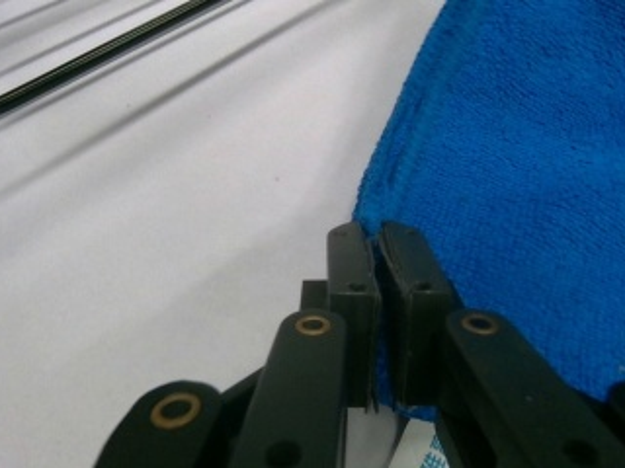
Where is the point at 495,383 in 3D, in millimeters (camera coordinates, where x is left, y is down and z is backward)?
(-24, 20, -55)

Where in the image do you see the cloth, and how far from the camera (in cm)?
(577,176), 11.9 cm

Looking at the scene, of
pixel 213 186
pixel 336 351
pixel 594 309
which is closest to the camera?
pixel 336 351

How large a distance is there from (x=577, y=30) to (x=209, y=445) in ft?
0.551

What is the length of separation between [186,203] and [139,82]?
4.8 cm

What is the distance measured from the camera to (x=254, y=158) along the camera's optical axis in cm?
13.2

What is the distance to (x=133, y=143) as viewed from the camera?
130mm

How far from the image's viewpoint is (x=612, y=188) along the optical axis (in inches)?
4.59

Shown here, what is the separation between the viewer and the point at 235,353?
10.8cm

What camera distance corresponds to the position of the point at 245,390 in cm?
6.6

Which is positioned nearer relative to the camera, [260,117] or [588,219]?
[588,219]

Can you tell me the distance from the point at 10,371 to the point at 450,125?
133mm

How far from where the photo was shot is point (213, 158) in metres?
0.130

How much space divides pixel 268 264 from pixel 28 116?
86 mm

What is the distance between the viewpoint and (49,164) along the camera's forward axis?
0.124 meters

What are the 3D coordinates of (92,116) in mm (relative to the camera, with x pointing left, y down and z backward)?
(68, -36, -132)

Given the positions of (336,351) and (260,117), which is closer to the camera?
(336,351)

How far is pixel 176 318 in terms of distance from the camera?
110mm
